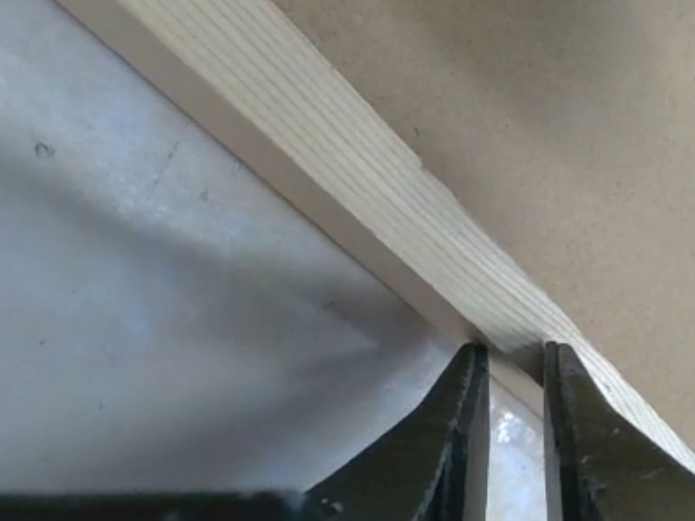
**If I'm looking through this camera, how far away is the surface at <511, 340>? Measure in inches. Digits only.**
5.8

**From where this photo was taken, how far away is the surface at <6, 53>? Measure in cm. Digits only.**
11.0

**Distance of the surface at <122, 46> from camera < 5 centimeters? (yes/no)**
no

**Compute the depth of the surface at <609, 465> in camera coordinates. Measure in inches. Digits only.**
3.3

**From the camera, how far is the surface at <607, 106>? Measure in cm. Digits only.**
16.4

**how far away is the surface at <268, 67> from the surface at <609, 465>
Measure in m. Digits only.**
0.074

